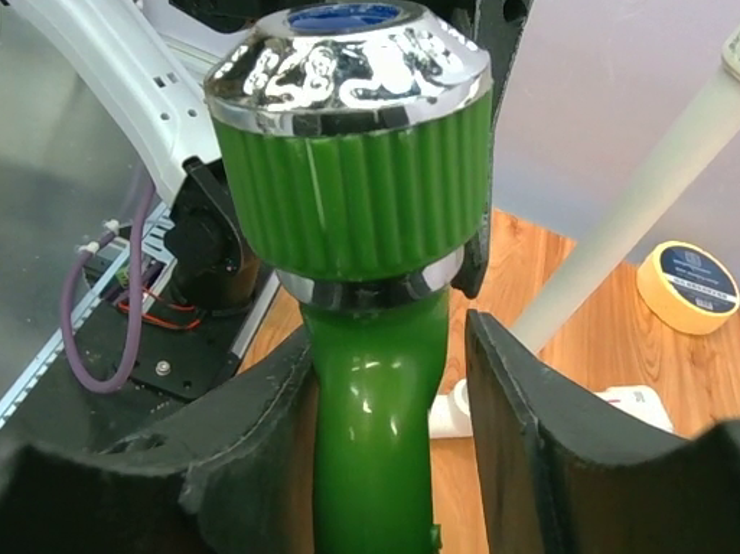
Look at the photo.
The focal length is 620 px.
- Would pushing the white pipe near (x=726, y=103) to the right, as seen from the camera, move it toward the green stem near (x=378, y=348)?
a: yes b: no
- b
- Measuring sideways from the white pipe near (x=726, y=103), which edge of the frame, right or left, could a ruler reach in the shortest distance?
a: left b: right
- b
